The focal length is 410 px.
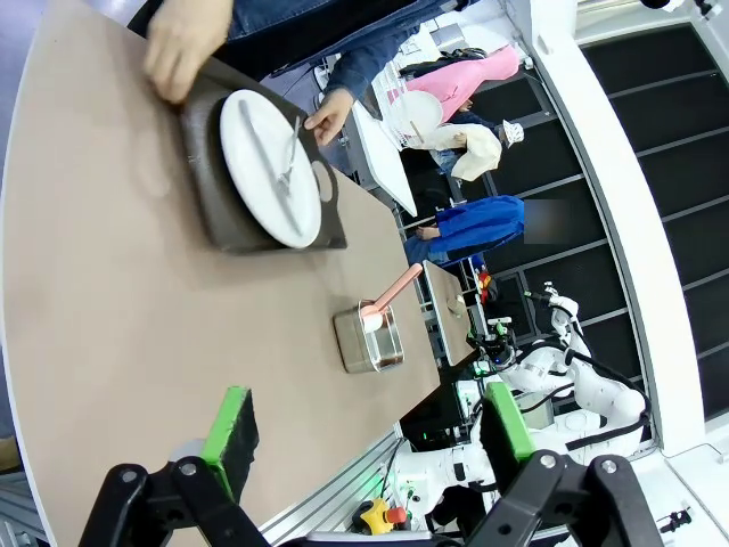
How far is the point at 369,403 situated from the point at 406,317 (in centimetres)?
43.1

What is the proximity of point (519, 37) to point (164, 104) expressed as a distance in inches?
205.61

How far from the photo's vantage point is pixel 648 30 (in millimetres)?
3778

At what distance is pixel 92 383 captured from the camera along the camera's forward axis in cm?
26.9

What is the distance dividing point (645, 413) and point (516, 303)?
4.100m

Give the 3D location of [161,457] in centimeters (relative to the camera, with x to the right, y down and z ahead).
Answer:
(-17.3, 15.2, 30.4)

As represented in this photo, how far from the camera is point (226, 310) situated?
455mm

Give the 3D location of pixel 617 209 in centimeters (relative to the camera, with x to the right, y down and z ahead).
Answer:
(291.0, -80.7, 407.7)

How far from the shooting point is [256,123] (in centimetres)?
59.3

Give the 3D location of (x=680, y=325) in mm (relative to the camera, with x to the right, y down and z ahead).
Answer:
(3604, 518, 3715)

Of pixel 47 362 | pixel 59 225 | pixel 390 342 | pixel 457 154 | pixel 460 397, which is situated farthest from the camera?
pixel 457 154

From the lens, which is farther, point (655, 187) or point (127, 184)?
point (655, 187)

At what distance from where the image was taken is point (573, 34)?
4.189m

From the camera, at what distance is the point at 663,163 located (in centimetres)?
381.9

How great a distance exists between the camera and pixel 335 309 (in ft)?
2.386

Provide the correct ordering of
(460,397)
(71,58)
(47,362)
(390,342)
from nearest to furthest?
(47,362), (71,58), (390,342), (460,397)

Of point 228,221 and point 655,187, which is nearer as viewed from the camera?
point 228,221

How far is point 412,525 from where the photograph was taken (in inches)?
40.69

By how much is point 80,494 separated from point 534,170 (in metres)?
5.363

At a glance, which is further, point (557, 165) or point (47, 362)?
point (557, 165)

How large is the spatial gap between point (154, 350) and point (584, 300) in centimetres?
506.0

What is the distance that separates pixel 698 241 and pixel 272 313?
5064 mm

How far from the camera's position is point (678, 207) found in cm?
374.8
